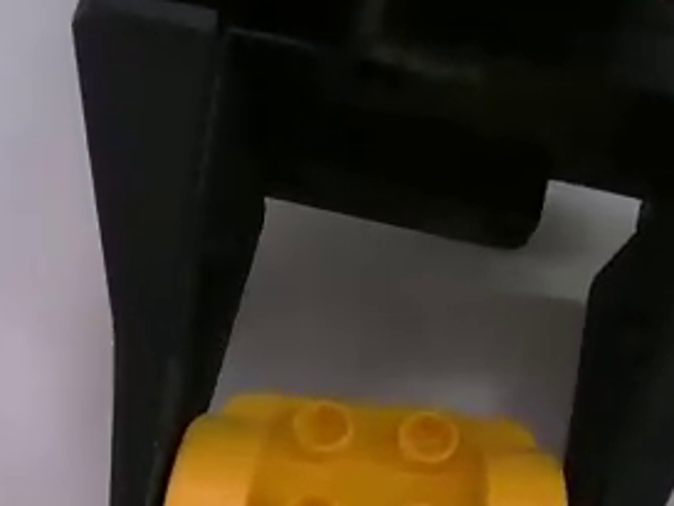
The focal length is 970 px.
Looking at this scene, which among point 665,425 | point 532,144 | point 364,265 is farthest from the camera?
point 364,265

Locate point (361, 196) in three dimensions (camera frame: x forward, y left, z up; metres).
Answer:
(0.173, -0.004, 0.010)

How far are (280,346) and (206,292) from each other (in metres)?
0.048

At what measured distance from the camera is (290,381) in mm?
180

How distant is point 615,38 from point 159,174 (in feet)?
0.202

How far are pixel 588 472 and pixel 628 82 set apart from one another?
2.07 inches

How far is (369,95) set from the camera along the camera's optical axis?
5.72 inches

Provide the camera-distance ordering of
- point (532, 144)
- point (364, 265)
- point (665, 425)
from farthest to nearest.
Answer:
point (364, 265) → point (532, 144) → point (665, 425)

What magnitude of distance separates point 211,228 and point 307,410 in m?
0.031

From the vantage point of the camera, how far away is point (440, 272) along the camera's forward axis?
19.9 centimetres

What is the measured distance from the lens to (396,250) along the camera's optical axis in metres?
0.202

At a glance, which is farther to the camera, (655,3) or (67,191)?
(67,191)

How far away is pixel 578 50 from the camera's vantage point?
0.416ft

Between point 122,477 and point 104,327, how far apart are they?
0.183 feet

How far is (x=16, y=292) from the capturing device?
19.2cm

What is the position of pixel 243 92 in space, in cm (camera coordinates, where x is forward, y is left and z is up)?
(14.6, 1.4, 2.3)

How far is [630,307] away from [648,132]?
0.090ft

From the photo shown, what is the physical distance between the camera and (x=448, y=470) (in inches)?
5.61

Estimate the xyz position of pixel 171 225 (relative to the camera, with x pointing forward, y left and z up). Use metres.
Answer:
(0.131, 0.022, 0.003)

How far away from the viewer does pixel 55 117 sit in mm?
227

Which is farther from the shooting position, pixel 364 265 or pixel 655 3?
pixel 364 265

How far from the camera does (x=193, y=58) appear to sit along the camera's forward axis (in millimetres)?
129

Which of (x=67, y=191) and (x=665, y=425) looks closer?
(x=665, y=425)
